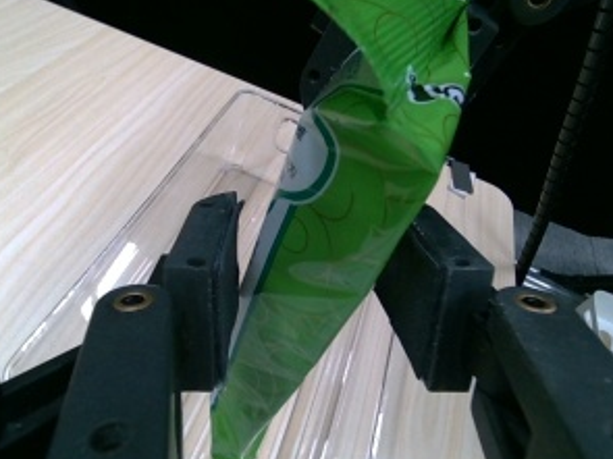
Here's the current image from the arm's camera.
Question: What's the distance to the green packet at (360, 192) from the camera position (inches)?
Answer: 2.9

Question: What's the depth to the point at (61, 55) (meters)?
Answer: 0.433

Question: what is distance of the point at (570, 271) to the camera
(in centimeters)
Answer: 134.3

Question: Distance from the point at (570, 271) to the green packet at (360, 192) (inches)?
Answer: 58.3

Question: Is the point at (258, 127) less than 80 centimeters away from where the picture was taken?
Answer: yep

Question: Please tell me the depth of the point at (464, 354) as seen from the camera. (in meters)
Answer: 0.085

